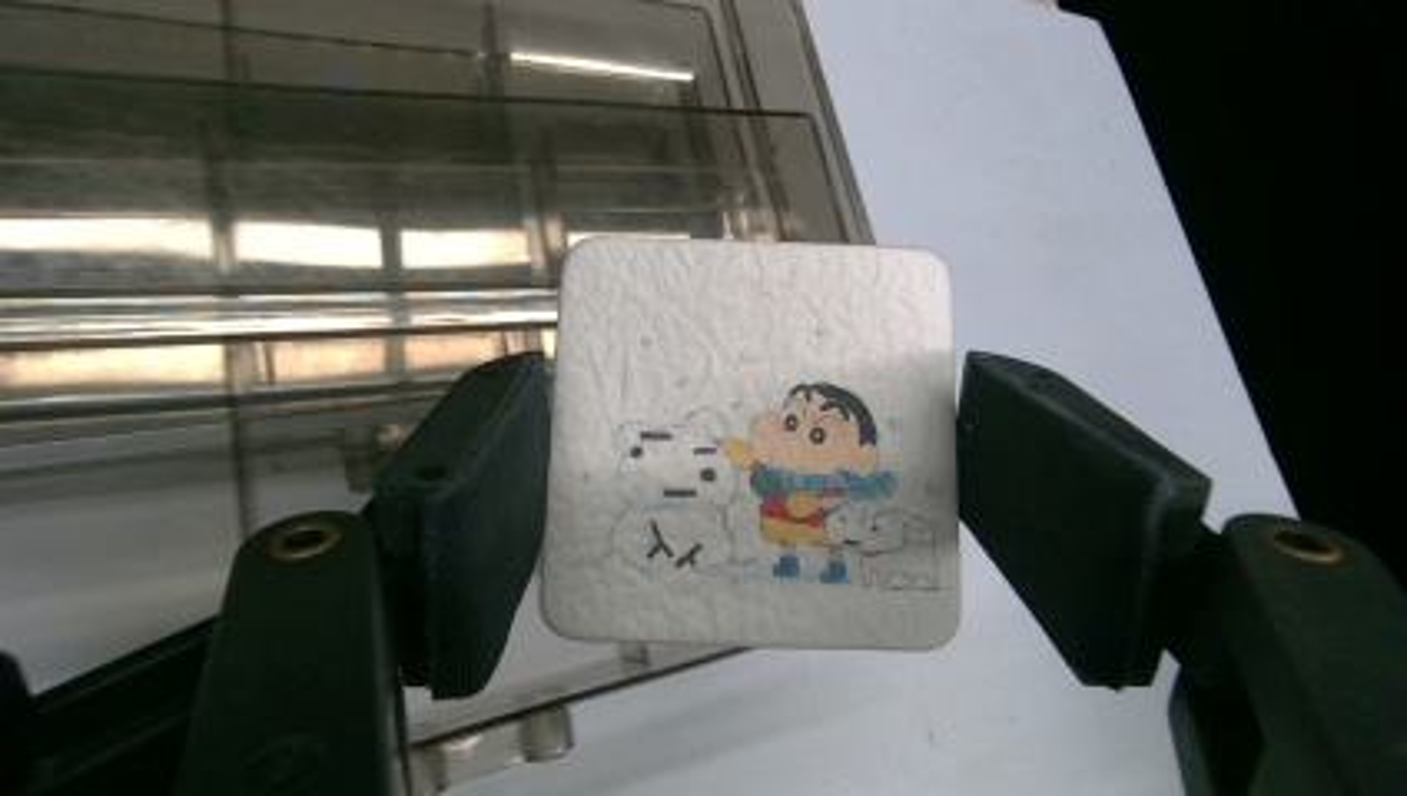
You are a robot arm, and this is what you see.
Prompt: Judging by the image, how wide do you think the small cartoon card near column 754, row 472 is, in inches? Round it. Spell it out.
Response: two inches

